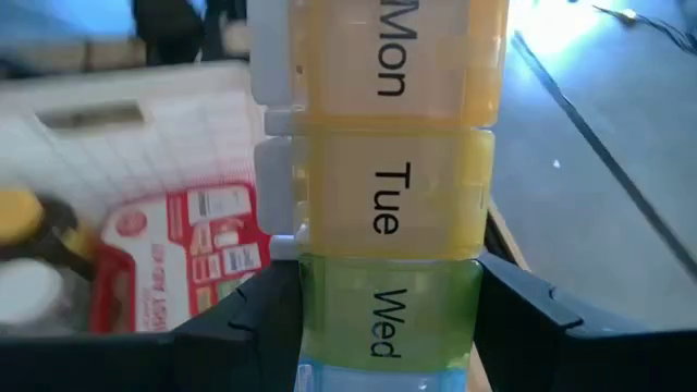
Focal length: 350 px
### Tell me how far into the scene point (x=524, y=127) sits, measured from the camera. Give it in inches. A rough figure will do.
Roughly 72 inches from the viewpoint.

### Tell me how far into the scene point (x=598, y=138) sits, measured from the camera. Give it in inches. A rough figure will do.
Roughly 71 inches from the viewpoint.

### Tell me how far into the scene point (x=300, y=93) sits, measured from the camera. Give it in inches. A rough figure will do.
Roughly 3 inches from the viewpoint.

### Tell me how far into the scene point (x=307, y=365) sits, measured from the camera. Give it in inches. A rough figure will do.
Roughly 4 inches from the viewpoint.

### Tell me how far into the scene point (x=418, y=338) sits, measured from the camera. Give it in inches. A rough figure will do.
Roughly 3 inches from the viewpoint.

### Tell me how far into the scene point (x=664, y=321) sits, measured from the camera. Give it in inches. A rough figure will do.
Roughly 52 inches from the viewpoint.

